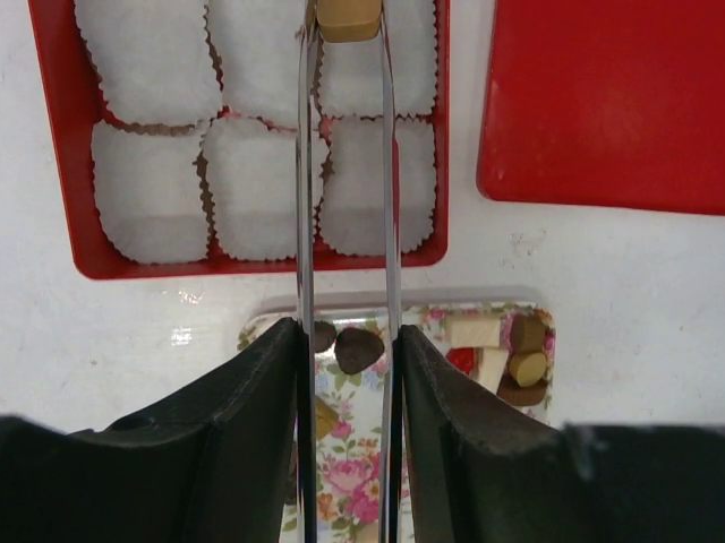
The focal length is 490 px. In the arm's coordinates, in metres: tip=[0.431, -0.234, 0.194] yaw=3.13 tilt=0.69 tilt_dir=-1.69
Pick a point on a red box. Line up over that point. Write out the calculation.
Red box: pixel (74, 104)
Going straight down, the gripper lands at: (338, 252)
Offset right in the image ≈ -0.140 m
Offset up in the image ≈ 0.083 m
Image right, in the arm's axes = (cos(yaw), sin(yaw)) = (cos(3.13), sin(3.13)) = (-1.000, 0.012)
Image up, in the arm's axes = (-sin(yaw), cos(yaw)) = (-0.012, -1.000)
Move = offset right · image right + offset up · image up = -0.140 · (-1.000, 0.012) + 0.083 · (-0.012, -1.000) = (0.139, -0.085) m
Goal = tip + move = (0.431, -0.234) + (0.139, -0.085) = (0.570, -0.319) m
Length of the move = √(0.139² + (-0.085)²) = 0.163 m
Lined up already (within 0.02 m)? 0.163 ≥ 0.02, so no
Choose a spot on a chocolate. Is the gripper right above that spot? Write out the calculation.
Chocolate: pixel (360, 347)
Going straight down, the gripper lands at: (338, 252)
Offset right in the image ≈ 0.015 m
Offset up in the image ≈ -0.064 m
Image right, in the arm's axes = (cos(yaw), sin(yaw)) = (cos(3.13), sin(3.13)) = (-1.000, 0.012)
Image up, in the arm's axes = (-sin(yaw), cos(yaw)) = (-0.012, -1.000)
Move = offset right · image right + offset up · image up = 0.015 · (-1.000, 0.012) + (-0.064) · (-0.012, -1.000) = (-0.014, 0.064) m
Goal = tip + move = (0.431, -0.234) + (-0.014, 0.064) = (0.417, -0.170) m
Length of the move = √((-0.014)² + 0.064²) = 0.066 m
Lined up (within 0.02 m)? 0.066 ≥ 0.02, so no
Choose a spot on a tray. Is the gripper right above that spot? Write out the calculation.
Tray: pixel (640, 87)
Going straight down, the gripper lands at: (338, 252)
Offset right in the image ≈ 0.192 m
Offset up in the image ≈ 0.104 m
Image right, in the arm's axes = (cos(yaw), sin(yaw)) = (cos(3.13), sin(3.13)) = (-1.000, 0.012)
Image up, in the arm's axes = (-sin(yaw), cos(yaw)) = (-0.012, -1.000)
Move = offset right · image right + offset up · image up = 0.192 · (-1.000, 0.012) + 0.104 · (-0.012, -1.000) = (-0.193, -0.102) m
Goal = tip + move = (0.431, -0.234) + (-0.193, -0.102) = (0.238, -0.336) m
Length of the move = √((-0.193)² + (-0.102)²) = 0.218 m
Lined up (within 0.02 m)? 0.218 ≥ 0.02, so no
